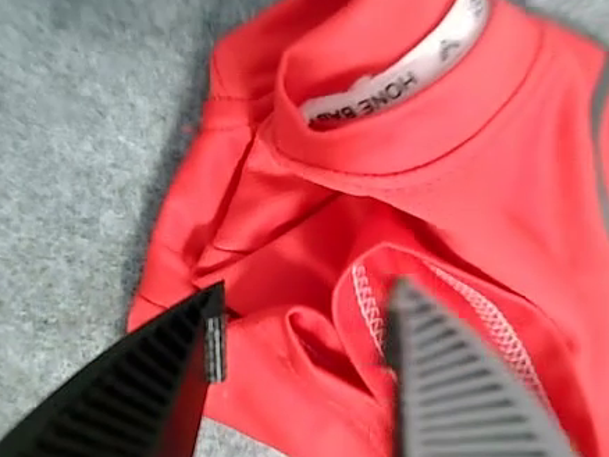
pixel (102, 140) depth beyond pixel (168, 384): 6.3cm
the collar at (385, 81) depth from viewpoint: 13.7cm
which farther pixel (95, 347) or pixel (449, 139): pixel (95, 347)
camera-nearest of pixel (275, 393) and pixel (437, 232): pixel (437, 232)
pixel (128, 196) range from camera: 17.0cm
